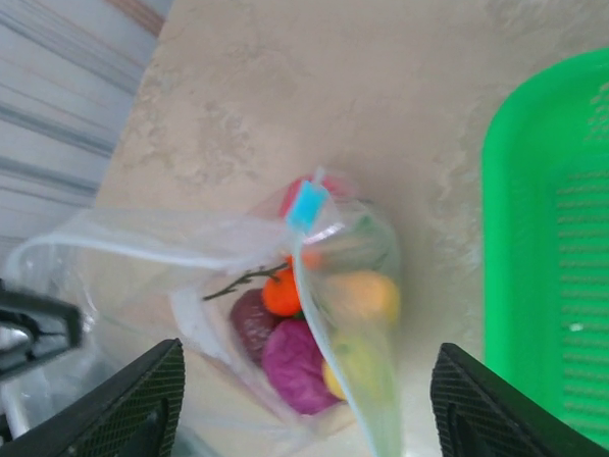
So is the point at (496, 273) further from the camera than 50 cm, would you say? nope
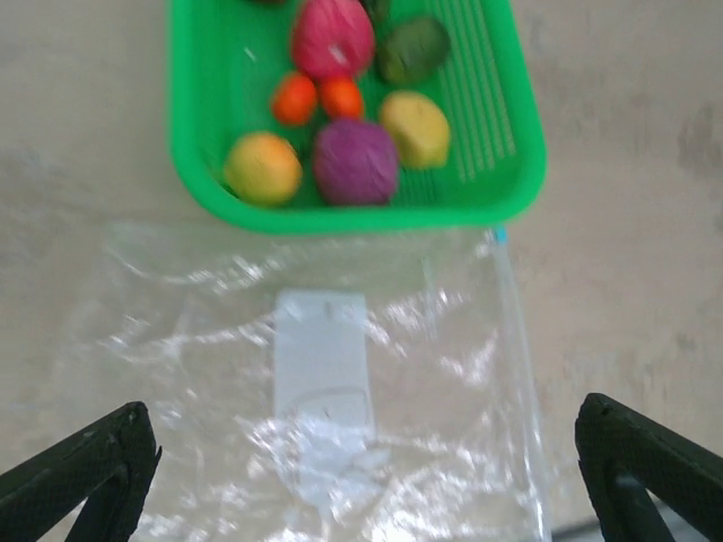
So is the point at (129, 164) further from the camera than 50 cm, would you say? nope
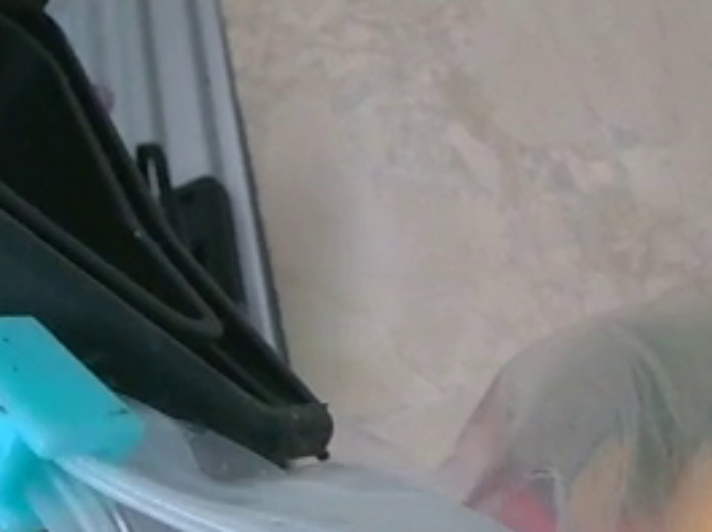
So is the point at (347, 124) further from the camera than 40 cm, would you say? yep
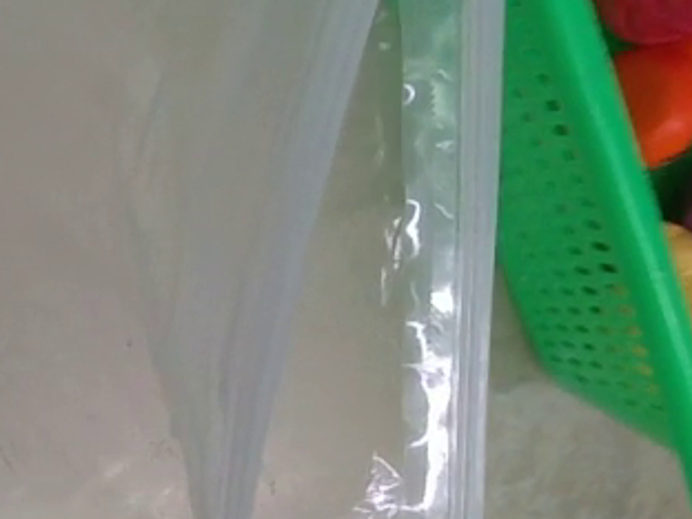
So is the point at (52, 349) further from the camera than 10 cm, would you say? yep
